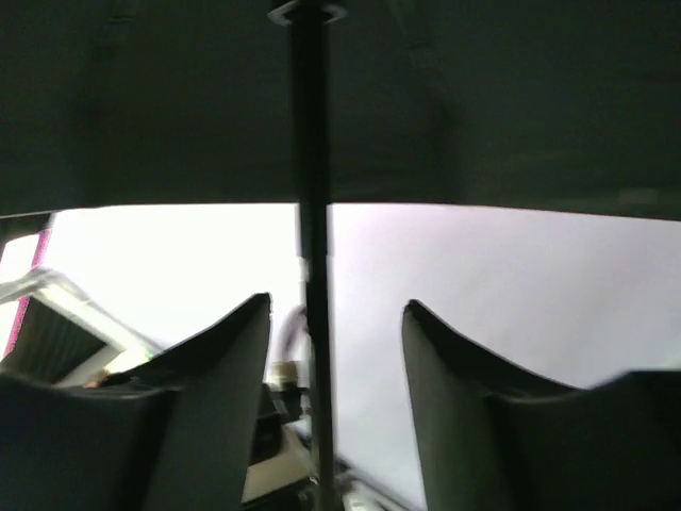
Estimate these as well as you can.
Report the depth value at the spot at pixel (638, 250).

~57.6 centimeters

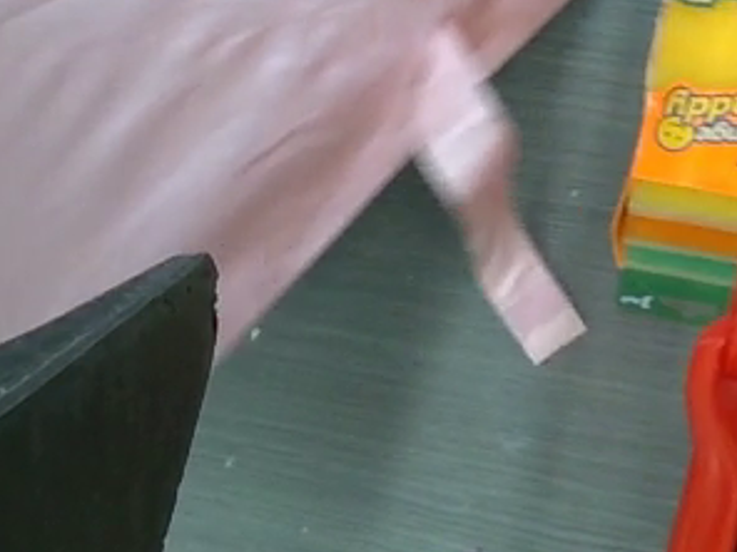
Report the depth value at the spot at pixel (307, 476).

~48.1 centimeters

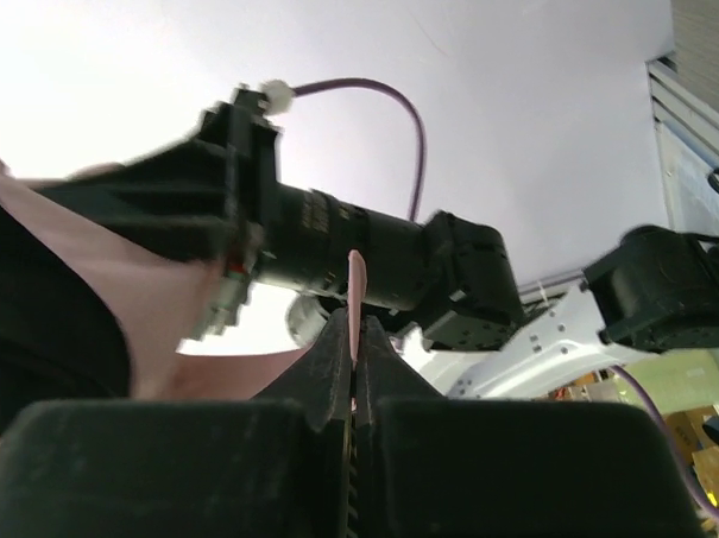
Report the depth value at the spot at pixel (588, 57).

~53.1 centimeters

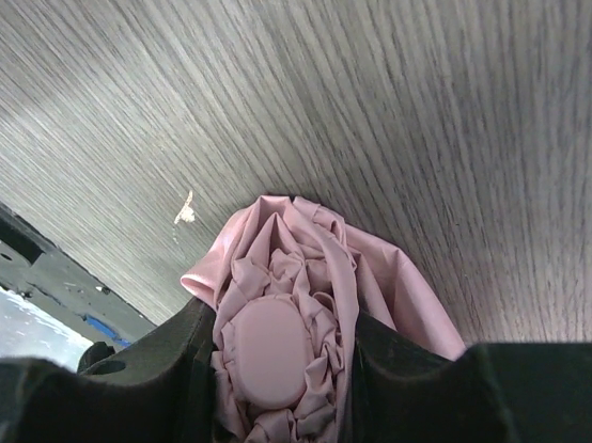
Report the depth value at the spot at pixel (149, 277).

~19.4 centimeters

